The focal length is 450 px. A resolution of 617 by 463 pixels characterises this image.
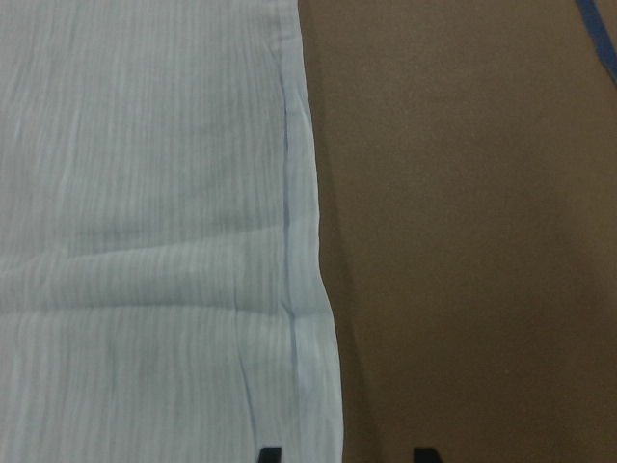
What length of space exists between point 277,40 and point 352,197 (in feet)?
0.361

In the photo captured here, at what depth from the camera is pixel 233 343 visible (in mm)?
196

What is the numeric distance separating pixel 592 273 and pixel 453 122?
0.313 ft

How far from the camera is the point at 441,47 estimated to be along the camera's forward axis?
0.245m

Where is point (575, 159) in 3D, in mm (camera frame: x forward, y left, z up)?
(213, -127, 34)

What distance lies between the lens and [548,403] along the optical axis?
6.92 inches

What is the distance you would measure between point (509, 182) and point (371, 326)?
95mm

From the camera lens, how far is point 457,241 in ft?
0.669

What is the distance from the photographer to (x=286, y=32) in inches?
10.26

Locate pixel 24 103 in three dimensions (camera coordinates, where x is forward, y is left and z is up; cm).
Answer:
(26.3, 16.9, 7.5)

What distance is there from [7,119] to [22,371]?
0.488 feet

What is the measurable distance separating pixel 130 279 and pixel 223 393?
0.071m

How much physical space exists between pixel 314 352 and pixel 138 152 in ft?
0.470

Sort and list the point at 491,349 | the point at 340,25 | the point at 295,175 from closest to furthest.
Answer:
the point at 491,349 → the point at 295,175 → the point at 340,25

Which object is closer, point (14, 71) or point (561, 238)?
point (561, 238)

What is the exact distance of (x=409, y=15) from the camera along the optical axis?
0.841 ft

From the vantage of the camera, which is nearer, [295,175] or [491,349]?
[491,349]

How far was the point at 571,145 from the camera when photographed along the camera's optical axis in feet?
0.707

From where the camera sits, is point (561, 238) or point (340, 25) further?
point (340, 25)

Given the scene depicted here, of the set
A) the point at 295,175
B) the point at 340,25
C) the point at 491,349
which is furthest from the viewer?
the point at 340,25

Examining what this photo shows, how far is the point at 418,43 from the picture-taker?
24.8cm

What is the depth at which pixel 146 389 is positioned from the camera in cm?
19.4

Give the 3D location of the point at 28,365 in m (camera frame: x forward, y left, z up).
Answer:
(0.204, 0.129, -0.062)
